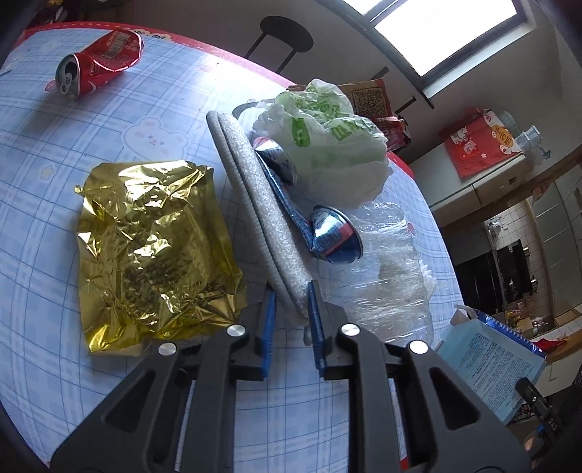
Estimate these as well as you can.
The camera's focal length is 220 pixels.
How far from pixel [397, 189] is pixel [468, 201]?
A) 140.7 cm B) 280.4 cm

A

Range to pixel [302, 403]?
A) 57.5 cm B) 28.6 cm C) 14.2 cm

C

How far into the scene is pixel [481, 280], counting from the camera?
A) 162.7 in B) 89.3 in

B

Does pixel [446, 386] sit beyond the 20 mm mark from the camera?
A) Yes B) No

A

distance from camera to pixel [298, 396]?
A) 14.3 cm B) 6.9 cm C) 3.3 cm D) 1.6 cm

A

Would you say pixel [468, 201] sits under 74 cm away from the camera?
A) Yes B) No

B

